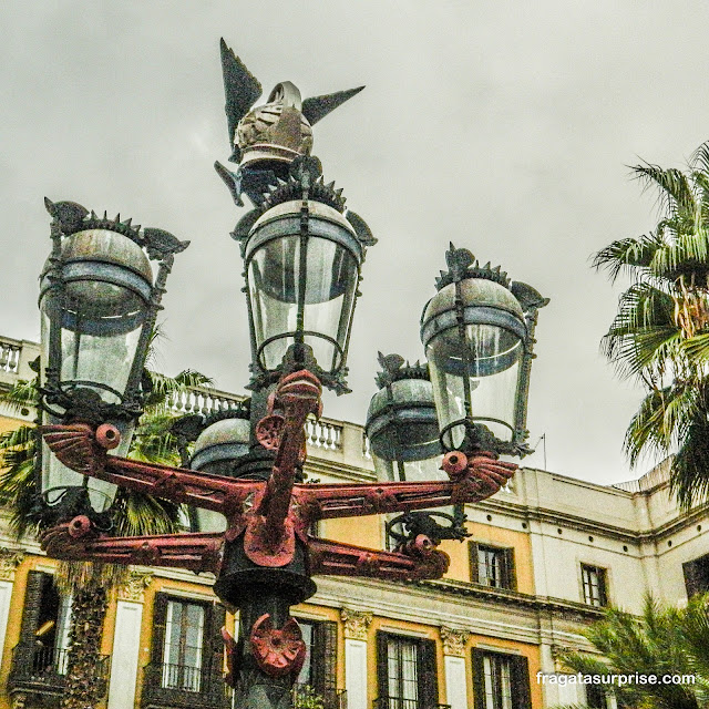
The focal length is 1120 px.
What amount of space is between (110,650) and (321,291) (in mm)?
19431

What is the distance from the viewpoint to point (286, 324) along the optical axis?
540 centimetres

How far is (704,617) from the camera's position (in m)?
14.7

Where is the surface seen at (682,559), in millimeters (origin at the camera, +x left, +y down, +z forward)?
(-8877, 5554, 30172)

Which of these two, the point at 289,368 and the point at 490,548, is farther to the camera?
the point at 490,548

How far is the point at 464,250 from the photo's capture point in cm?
625

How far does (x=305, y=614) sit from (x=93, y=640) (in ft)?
34.0

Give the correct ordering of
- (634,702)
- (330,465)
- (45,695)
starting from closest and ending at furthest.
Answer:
(634,702) < (45,695) < (330,465)

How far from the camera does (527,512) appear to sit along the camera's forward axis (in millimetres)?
29797

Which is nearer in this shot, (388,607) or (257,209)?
(257,209)

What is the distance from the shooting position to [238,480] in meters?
5.11

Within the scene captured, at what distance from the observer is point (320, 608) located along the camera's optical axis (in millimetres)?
26312

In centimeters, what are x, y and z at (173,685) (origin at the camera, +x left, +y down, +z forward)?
(375, 684, 2309)

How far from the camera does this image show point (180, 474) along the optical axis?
16.5 feet

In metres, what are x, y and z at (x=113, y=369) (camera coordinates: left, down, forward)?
(1.16, 0.07, 5.38)

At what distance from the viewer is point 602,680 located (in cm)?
1848

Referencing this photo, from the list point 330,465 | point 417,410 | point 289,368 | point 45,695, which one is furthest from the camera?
point 330,465

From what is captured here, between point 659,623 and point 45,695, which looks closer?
point 659,623

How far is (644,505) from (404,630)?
8.95m

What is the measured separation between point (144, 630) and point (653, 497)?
1551 centimetres

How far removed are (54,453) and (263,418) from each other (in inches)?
36.7

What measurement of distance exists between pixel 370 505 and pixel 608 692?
1560cm

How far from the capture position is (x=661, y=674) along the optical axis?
54.4 feet
